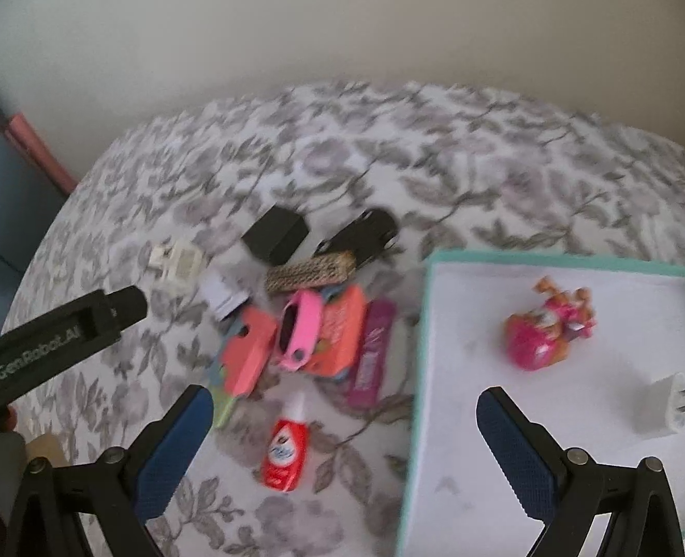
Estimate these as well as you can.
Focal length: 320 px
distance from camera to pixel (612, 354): 17.2 cm
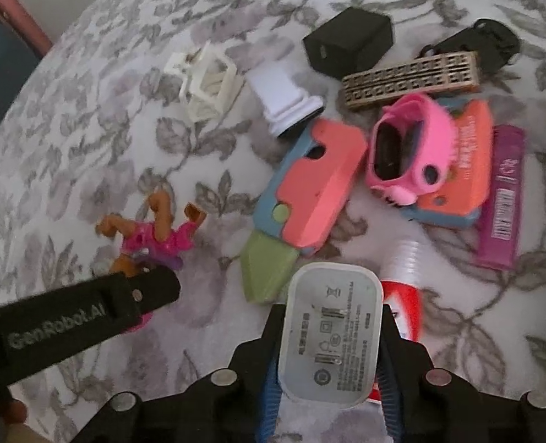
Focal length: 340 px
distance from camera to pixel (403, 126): 17.0 cm
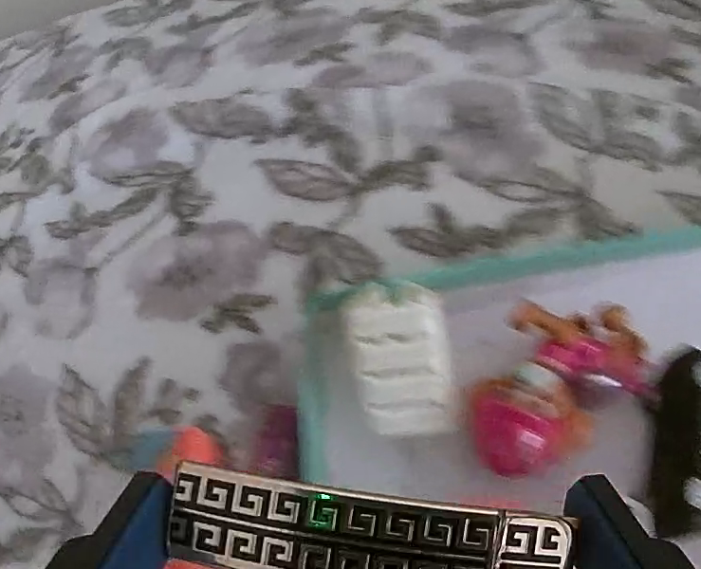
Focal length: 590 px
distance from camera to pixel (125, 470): 24.0 cm
